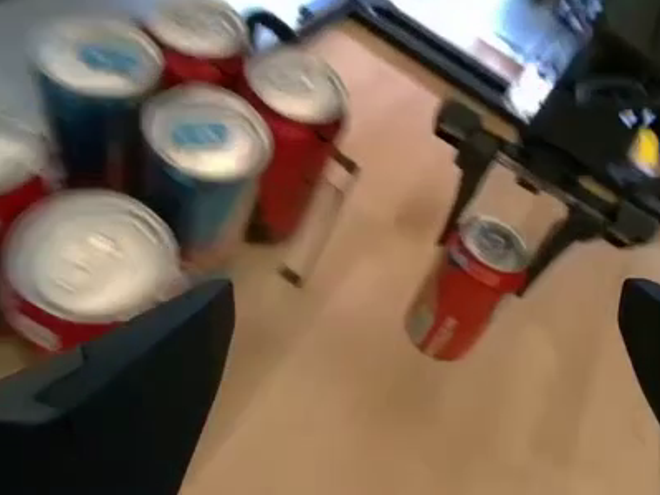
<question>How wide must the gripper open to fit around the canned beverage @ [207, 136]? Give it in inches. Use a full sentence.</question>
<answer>To grasp the canned beverage @ [207, 136], the gripper must open about 2 inches.</answer>
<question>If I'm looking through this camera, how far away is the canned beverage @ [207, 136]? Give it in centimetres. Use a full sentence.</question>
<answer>The range from the camera to the canned beverage @ [207, 136] is 23 centimetres.</answer>
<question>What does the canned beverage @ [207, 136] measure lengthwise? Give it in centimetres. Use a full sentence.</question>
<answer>Based on the photo, the length of the canned beverage @ [207, 136] is estimated at 9 centimetres.</answer>
